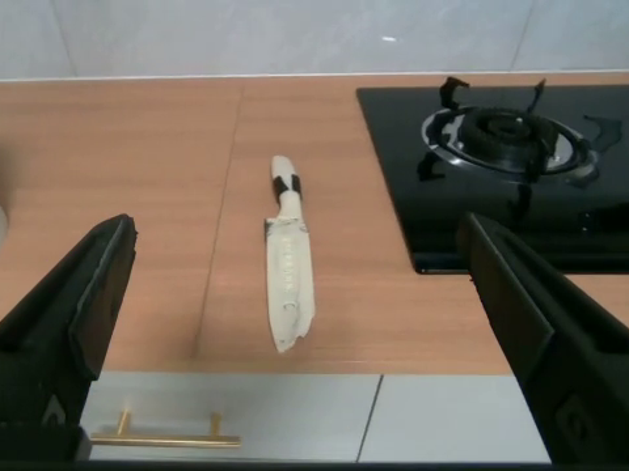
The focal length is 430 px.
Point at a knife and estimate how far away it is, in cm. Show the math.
Location: (290, 285)
Edge pixels: (267, 254), (309, 253)
Span in pixels = sqrt((309 - 267)^2 + (254 - 253)^2) = 42 px
True span: about 3.9 cm
Depth = focal length * true span / span in pixels = 430 * 3.9 / 42 = 39.9 cm
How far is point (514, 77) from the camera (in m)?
0.739
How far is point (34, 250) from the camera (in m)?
0.429
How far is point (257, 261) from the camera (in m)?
0.414
